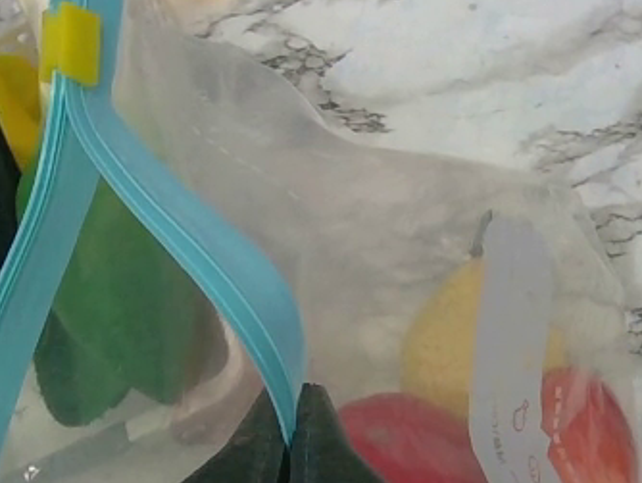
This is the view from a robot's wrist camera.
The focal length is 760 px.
| camera-to-pixel (389, 127) distance (cm) | 42.1 |
| pixel (592, 58) camera range (cm) | 39.0 |
| pixel (444, 468) camera depth (cm) | 25.4 |
